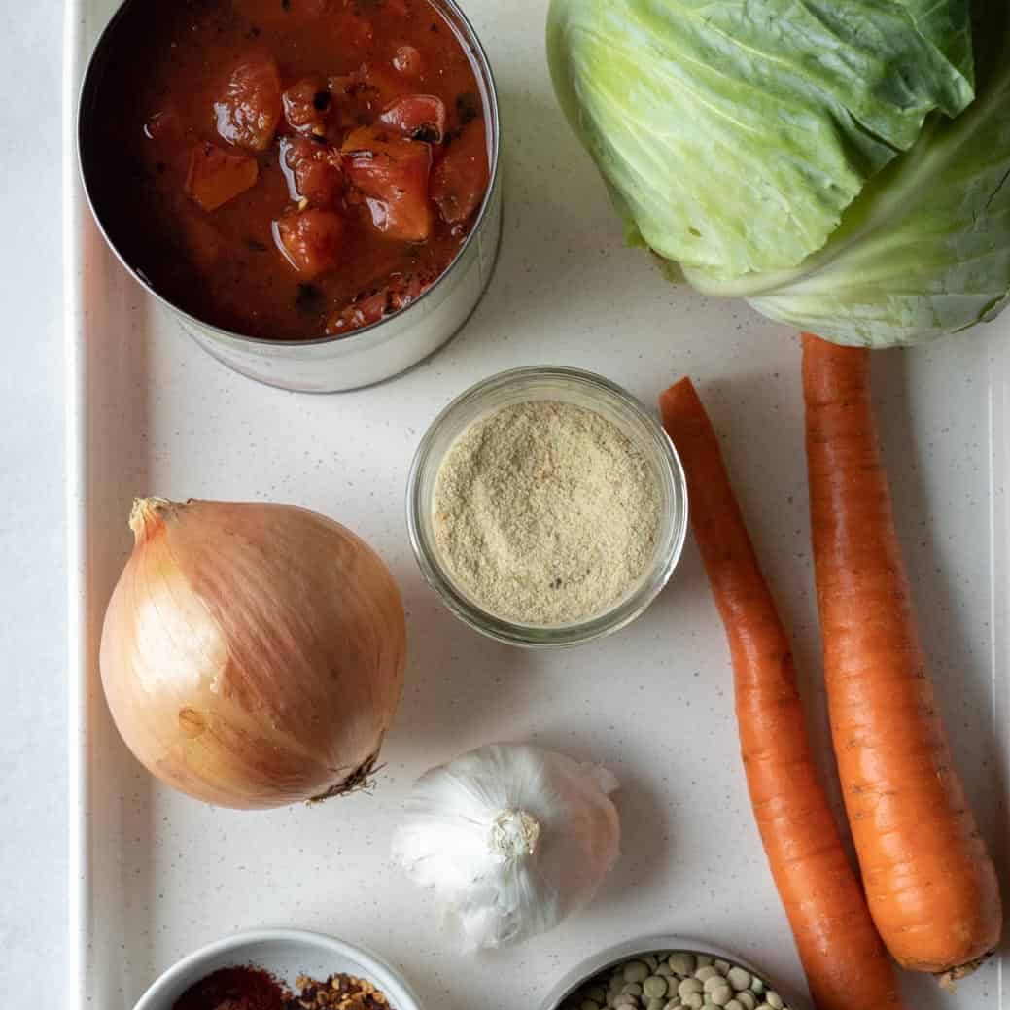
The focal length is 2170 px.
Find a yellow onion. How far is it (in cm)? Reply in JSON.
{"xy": [252, 651], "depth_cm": 53.7}
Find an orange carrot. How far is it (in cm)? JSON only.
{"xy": [798, 794], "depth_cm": 57.8}
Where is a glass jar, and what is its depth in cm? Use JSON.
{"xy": [584, 400], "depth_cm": 56.7}
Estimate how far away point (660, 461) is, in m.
0.56
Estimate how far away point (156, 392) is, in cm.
58.5
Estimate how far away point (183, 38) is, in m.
0.53
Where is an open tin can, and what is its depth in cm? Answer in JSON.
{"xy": [319, 350], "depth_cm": 52.6}
